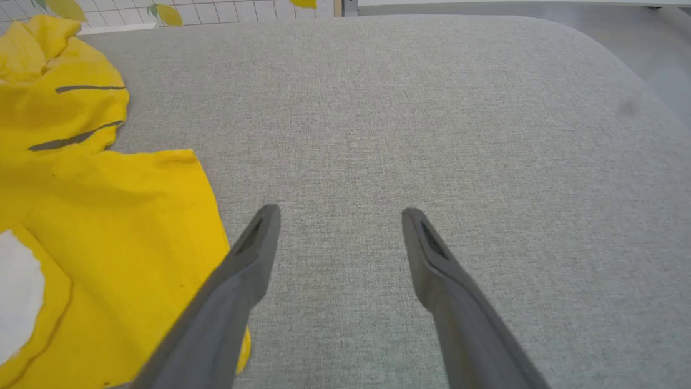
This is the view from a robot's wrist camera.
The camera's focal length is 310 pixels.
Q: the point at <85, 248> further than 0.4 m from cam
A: no
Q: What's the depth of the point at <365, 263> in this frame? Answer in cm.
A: 16.0
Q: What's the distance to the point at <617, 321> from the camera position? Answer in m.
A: 0.155
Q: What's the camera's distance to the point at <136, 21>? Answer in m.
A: 0.739
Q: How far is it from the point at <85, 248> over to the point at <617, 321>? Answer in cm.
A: 27.3
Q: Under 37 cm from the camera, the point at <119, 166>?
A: yes
